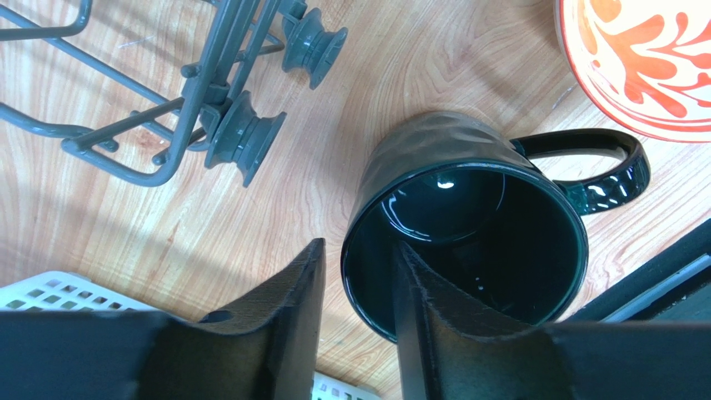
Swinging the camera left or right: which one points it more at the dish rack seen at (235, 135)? Left
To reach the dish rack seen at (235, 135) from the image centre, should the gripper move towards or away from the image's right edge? Away from
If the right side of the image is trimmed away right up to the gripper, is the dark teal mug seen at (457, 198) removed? Yes
